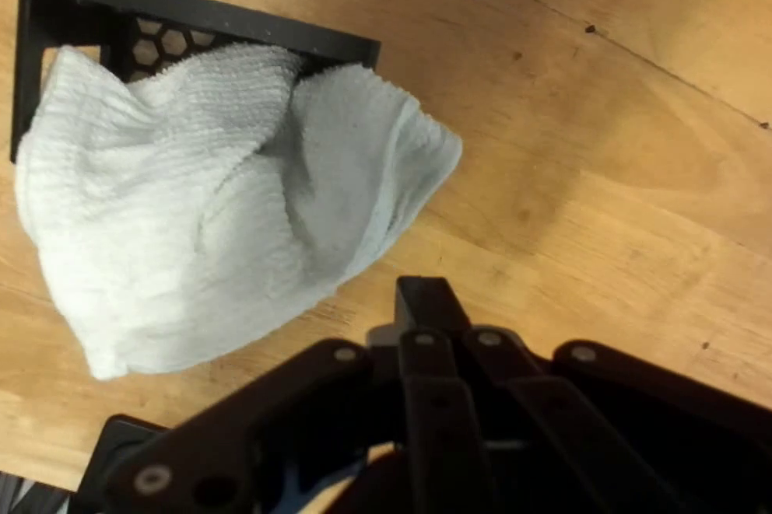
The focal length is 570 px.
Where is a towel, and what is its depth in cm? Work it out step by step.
Pixel: (222, 180)
Endpoints: (19, 214), (420, 208)
Span in pixels = sqrt((420 - 19)**2 + (214 - 208)**2) = 401 px
Actual span ~ 15.5 cm
Depth = focal length * actual span / span in pixels = 570 * 15.5 / 401 = 22.0 cm
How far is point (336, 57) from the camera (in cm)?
22.4
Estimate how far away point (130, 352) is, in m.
0.225
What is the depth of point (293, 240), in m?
0.215
